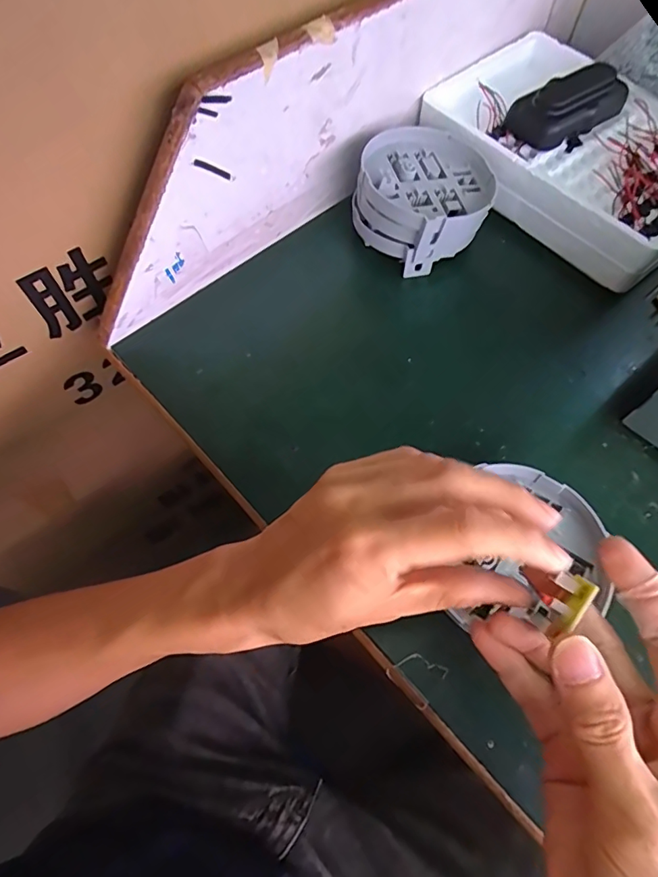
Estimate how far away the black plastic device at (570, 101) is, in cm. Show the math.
Endpoints: (498, 135), (614, 66)
Actual span ~ 11.2 cm
Apparent span = sqrt((614 - 498)**2 + (135 - 66)**2) = 135 px
Focal length ~ 480 px
Distance from the camera = focal length * actual span / apparent span = 480 * 11.2 / 135 = 39.8 cm
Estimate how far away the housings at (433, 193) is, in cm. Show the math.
Endpoints: (419, 126), (419, 277)
Actual span ~ 12.4 cm
Apparent span = 277 - 126 = 151 px
Distance from the camera = focal length * actual span / apparent span = 480 * 12.4 / 151 = 39.4 cm
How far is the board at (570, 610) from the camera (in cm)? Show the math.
Endpoints: (567, 573), (567, 635)
Actual span ~ 2.5 cm
Apparent span = 635 - 573 = 62 px
Distance from the camera = focal length * actual span / apparent span = 480 * 2.5 / 62 = 19.4 cm
